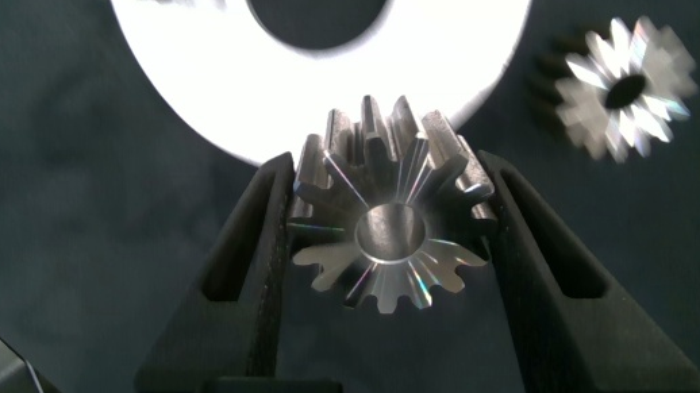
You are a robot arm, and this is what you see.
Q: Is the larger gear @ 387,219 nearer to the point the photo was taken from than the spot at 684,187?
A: yes
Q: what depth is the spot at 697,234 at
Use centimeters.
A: 18.3
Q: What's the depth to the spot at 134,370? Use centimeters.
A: 21.0
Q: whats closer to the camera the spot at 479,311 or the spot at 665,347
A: spot at 665,347
